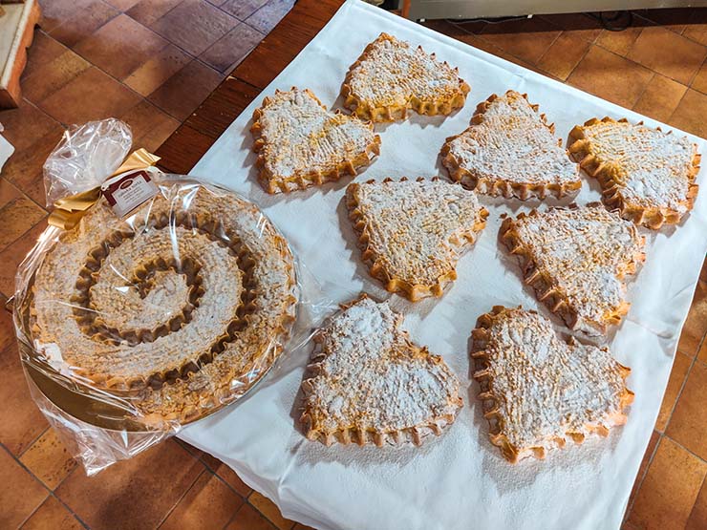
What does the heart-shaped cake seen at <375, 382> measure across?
about 18.2 cm

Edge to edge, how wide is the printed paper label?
about 6.1 cm

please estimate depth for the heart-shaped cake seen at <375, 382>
about 85.6 cm

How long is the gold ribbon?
about 14.9 cm

